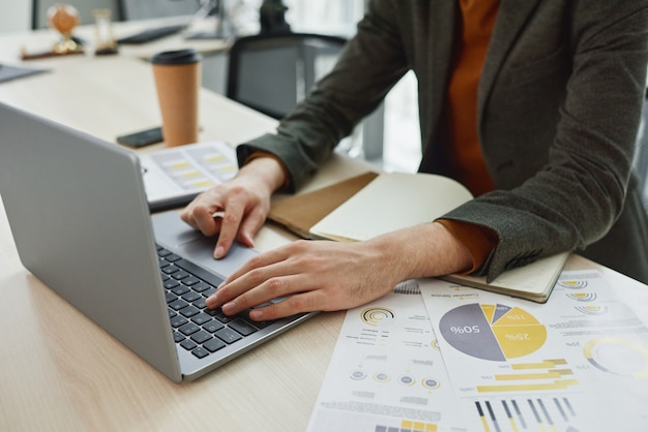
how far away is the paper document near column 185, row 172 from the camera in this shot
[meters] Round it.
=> The depth is 1.32 m.
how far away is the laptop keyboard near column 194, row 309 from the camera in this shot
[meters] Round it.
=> The depth is 0.98 m.
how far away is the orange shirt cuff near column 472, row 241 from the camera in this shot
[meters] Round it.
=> The depth is 1.04 m.
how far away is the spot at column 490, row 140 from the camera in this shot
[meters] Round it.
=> The depth is 1.33 m.
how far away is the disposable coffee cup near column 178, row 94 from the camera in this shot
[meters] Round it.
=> The depth is 1.43 m.
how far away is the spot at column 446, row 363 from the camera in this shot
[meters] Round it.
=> The depth is 0.92 m.
